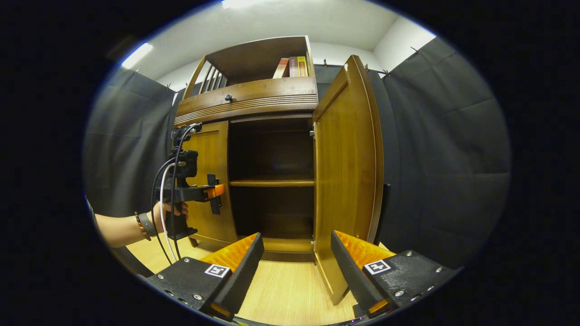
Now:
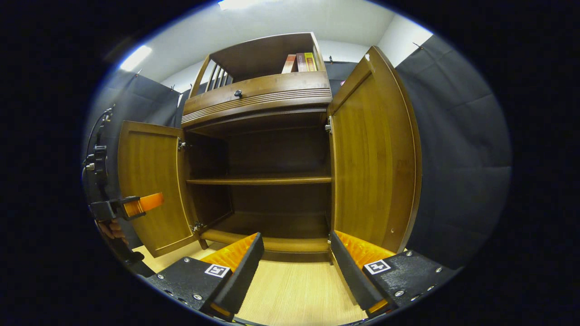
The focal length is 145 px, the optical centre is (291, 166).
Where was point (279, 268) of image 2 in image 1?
[265, 268]
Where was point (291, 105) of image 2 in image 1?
[278, 111]
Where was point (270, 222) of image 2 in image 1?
[261, 222]
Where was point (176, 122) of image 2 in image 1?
[169, 121]
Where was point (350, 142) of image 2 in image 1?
[329, 149]
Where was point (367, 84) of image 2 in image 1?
[344, 93]
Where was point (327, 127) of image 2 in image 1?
[311, 132]
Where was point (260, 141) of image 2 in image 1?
[251, 143]
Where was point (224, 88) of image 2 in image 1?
[216, 91]
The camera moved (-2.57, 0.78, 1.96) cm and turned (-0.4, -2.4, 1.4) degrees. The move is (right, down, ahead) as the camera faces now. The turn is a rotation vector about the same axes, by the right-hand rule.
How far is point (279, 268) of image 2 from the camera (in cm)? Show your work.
Same point in image 1: (265, 268)
Lens distortion: too large to triangulate
Depth by eye ≈ 41.8 cm
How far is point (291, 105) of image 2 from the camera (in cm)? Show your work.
Same point in image 1: (278, 111)
Lens distortion: too large to triangulate
Depth by eye ≈ 38.4 cm
